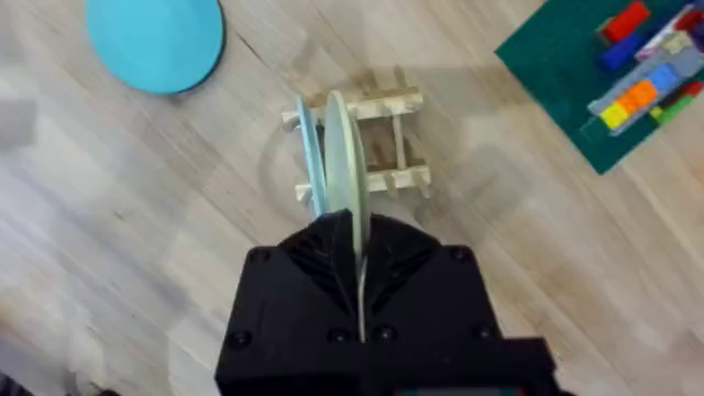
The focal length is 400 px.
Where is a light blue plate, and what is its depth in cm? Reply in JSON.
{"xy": [157, 37], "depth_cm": 34.9}
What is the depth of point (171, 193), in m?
0.390
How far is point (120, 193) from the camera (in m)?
0.390
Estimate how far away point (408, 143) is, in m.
0.381
